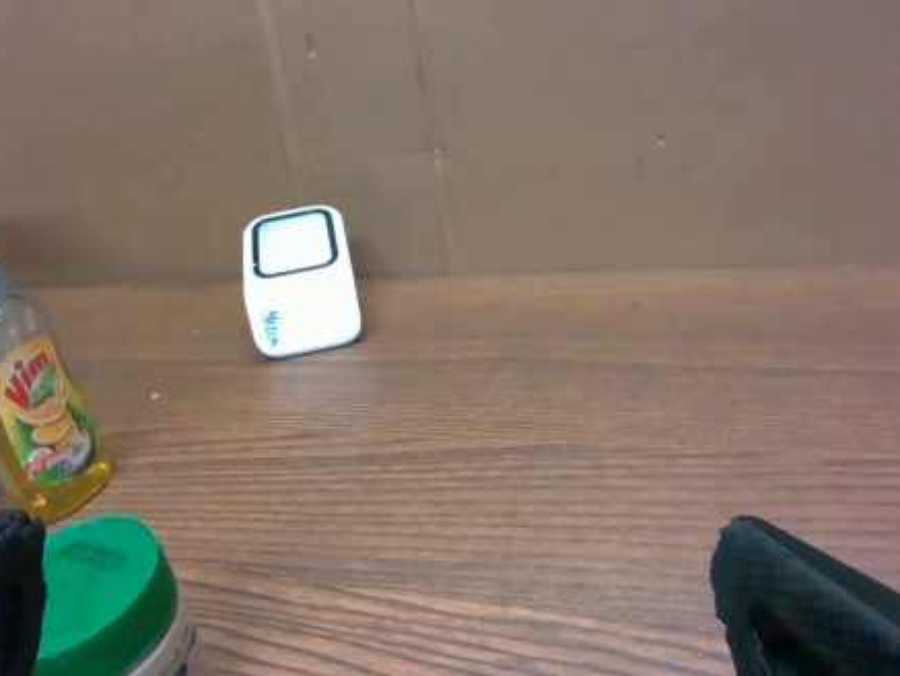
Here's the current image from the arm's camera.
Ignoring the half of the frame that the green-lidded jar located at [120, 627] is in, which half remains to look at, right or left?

Right.

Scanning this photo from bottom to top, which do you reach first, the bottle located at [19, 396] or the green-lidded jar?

The green-lidded jar.

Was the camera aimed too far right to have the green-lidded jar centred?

Yes.

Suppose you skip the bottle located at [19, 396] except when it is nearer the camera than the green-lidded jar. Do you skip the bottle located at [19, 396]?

Yes.

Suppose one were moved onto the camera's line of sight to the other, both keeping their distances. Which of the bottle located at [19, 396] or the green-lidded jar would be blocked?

The bottle.

